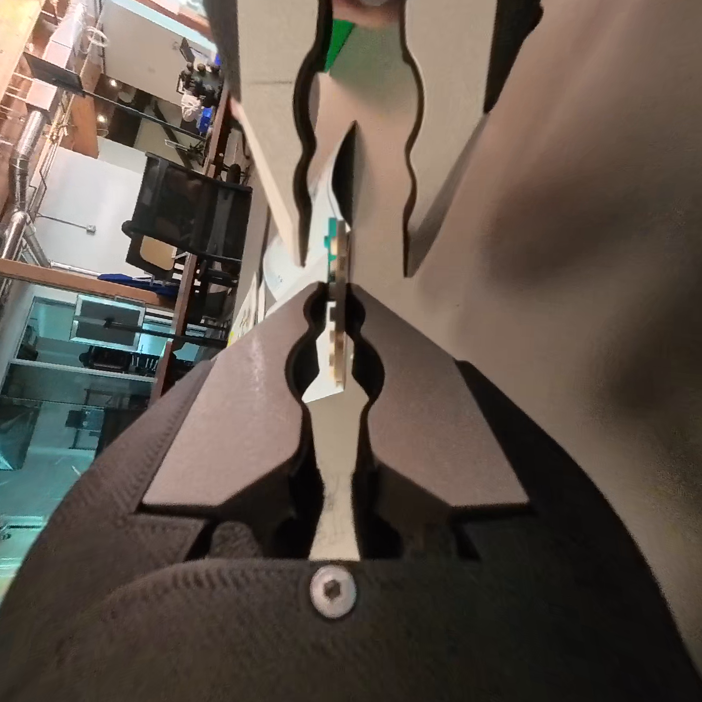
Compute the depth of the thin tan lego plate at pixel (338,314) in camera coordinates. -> 12 cm
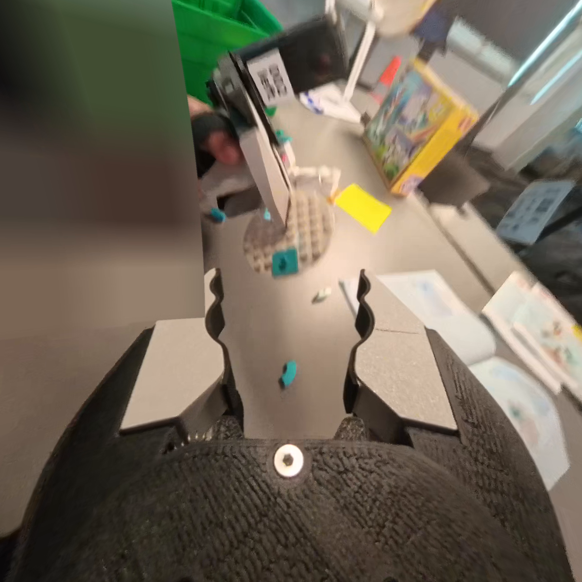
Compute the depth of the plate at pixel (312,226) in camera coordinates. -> 15 cm
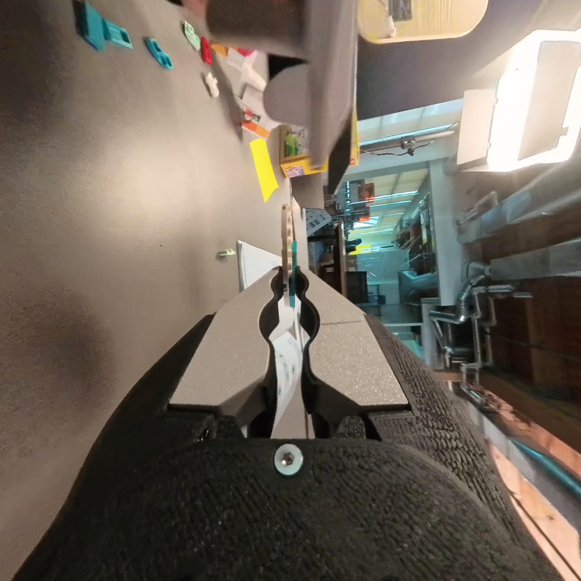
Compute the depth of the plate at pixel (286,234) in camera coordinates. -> 13 cm
